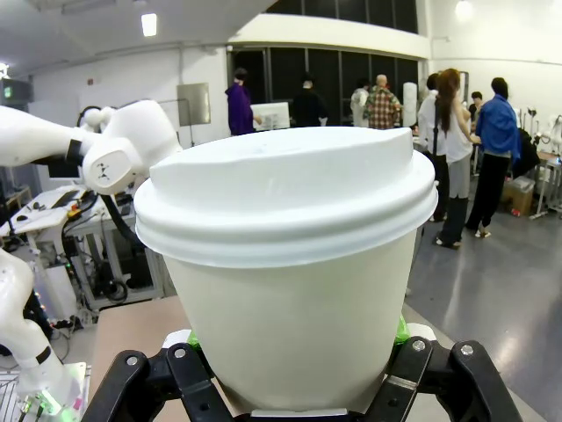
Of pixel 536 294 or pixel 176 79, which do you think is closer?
pixel 536 294

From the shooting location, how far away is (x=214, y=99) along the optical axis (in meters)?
6.062

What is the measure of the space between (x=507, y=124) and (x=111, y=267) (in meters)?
3.659

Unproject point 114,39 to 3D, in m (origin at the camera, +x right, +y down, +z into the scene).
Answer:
(-2.645, -2.826, 4.025)

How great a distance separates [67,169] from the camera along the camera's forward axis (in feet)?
8.003

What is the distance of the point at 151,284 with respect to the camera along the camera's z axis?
229.6 centimetres

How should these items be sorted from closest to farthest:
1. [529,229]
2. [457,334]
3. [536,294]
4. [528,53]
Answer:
[457,334], [536,294], [529,229], [528,53]

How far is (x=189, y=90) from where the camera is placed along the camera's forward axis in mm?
5804

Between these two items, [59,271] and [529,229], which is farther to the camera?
[529,229]

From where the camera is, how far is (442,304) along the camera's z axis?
6.765 feet

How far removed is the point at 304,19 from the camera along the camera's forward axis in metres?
5.788

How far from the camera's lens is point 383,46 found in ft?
21.224

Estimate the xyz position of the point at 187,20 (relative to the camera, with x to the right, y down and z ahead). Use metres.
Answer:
(-1.313, -2.748, 3.749)

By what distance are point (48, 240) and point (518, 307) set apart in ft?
11.567

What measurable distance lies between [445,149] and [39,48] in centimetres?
526.4

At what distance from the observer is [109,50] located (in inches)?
188.16

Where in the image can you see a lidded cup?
[290, 308]

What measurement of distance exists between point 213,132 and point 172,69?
1566 mm
